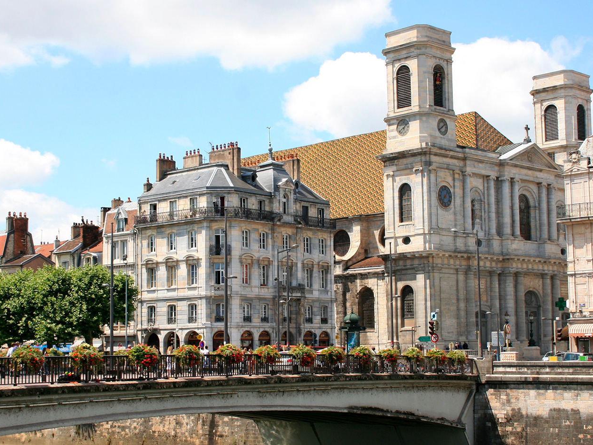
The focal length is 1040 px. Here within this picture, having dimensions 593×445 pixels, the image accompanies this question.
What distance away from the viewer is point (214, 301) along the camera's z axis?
5933 cm

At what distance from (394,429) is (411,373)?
135 inches

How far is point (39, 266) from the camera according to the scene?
7418cm

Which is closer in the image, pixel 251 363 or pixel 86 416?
pixel 86 416

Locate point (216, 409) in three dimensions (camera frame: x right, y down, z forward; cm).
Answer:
(-207, 488, 2705)

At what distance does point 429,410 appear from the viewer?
3524 cm

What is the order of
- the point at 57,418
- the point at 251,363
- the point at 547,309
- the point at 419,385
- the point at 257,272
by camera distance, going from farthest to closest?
the point at 547,309
the point at 257,272
the point at 419,385
the point at 251,363
the point at 57,418

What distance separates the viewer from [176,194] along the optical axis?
61.6m

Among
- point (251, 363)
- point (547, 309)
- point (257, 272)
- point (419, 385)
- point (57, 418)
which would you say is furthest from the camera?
point (547, 309)

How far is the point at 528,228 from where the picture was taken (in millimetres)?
73997

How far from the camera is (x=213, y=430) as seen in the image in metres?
41.4

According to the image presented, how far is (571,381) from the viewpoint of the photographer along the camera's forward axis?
36.0 m

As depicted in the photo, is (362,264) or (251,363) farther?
(362,264)

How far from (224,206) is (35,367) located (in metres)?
37.5

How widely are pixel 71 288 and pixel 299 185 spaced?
1848cm

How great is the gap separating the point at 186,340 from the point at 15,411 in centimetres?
3791

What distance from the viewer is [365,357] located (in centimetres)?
3273

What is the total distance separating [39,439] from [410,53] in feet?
117

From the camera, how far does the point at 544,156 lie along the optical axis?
74581mm

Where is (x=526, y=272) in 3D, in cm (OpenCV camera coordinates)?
(1574, 346, 7155)

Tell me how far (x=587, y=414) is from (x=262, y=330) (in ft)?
92.4

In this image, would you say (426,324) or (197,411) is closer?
(197,411)

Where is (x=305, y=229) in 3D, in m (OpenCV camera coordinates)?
(0.59, 0.46, 65.21)
